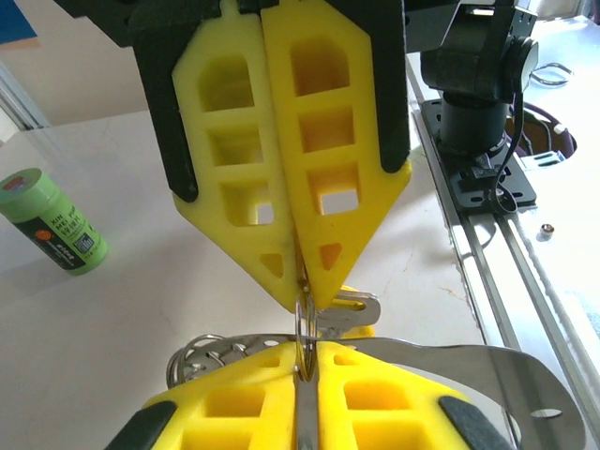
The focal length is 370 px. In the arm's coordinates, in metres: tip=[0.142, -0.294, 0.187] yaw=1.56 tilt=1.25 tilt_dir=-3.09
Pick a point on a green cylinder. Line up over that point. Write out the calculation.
Green cylinder: pixel (34, 205)
Where the gripper would land: (306, 361)
Gap right in the image ~ -0.261 m
Gap up in the image ~ 0.202 m
Image right, in the arm's axes = (cos(yaw), sin(yaw)) = (cos(1.56), sin(1.56)) = (0.011, 1.000)
Image up, in the arm's axes = (-sin(yaw), cos(yaw)) = (-1.000, 0.011)
Move = gap right * image right + gap up * image up = -0.261 * (0.011, 1.000) + 0.202 * (-1.000, 0.011) = (-0.205, -0.259) m
Target = tip + move = (0.142, -0.294) + (-0.205, -0.259) = (-0.063, -0.553) m
Length of the move = sqrt((-0.205)**2 + (-0.259)**2) = 0.330 m
Lined up before the move (within 0.02 m)? 0.330 >= 0.02, so no
